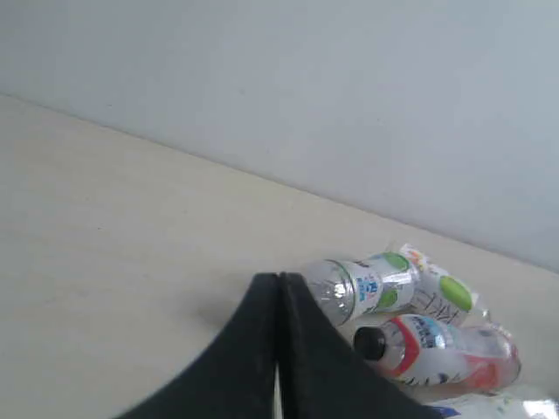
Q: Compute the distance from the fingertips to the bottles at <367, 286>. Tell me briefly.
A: Around 35.7 cm, I'd say.
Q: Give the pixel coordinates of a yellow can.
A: I can't see the yellow can here.
